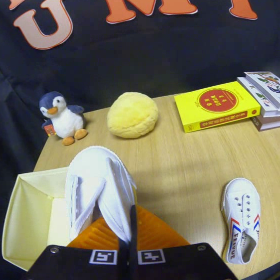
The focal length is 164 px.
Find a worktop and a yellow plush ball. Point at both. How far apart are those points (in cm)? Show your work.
Worktop: pixel (202, 163), depth ≈ 39.1 cm
Yellow plush ball: pixel (132, 114), depth ≈ 45.4 cm
Difference across the image ≈ 23.5 cm
Depth difference = 45.4 - 39.1 = 6.3 cm
Total distance = √(difference across the image² + depth difference²) = √(23.5² + 6.3²) = 24.3 cm
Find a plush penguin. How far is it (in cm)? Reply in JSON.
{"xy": [62, 117], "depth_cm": 54.0}
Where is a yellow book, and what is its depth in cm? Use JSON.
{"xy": [217, 105], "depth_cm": 44.7}
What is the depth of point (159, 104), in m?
0.610
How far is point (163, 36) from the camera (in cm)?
48.6
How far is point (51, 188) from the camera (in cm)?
35.9
